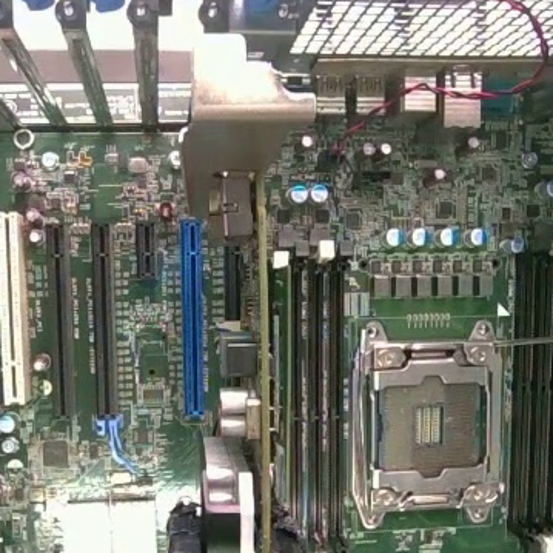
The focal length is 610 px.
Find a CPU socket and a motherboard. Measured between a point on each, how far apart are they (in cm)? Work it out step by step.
CPU socket: at (424, 398), depth ≈ 29.7 cm
Motherboard: at (435, 248), depth ≈ 29.2 cm
Gap across the image ≈ 7.3 cm
Depth gap = 29.7 - 29.2 = 0.5 cm
Distance = √(gap across the image² + depth gap²) = √(7.3² + 0.5²) = 7.3 cm
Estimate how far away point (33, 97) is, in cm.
23.5
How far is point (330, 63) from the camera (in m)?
0.25
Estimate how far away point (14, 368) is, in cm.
27.3
